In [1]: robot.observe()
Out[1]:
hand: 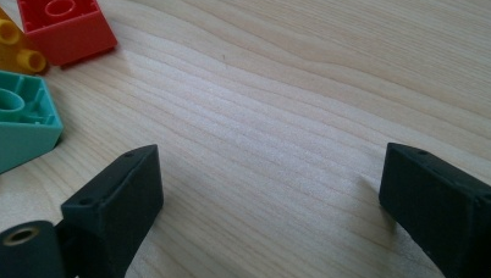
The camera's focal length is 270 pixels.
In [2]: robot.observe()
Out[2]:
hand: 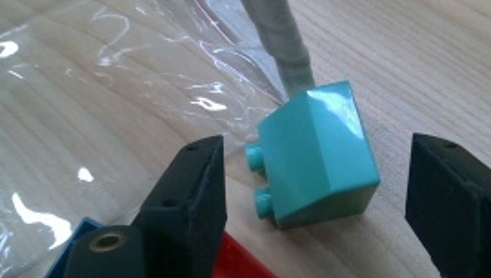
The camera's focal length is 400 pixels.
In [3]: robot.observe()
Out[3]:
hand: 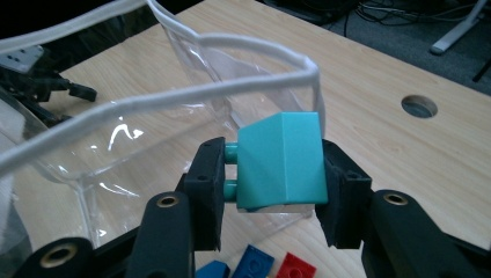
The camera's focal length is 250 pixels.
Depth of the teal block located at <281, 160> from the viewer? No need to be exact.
Approx. 86mm
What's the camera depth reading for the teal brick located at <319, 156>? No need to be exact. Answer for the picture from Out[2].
Approx. 104mm
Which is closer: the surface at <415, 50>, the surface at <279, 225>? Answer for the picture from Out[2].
The surface at <279, 225>
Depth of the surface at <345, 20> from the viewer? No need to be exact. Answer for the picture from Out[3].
Approx. 1638mm
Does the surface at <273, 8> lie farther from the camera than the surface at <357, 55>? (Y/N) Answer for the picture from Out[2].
N
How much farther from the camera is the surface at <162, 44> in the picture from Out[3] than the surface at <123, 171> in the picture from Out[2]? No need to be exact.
392mm
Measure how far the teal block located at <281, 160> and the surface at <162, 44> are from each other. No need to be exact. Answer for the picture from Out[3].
Approx. 530mm
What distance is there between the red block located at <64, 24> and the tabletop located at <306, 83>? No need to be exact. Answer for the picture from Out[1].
Approx. 112mm
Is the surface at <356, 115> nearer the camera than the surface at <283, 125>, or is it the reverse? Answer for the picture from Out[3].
The surface at <283, 125>
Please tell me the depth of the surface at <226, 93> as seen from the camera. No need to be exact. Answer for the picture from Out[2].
Approx. 149mm
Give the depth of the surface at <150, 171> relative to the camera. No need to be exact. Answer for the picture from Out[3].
Approx. 349mm
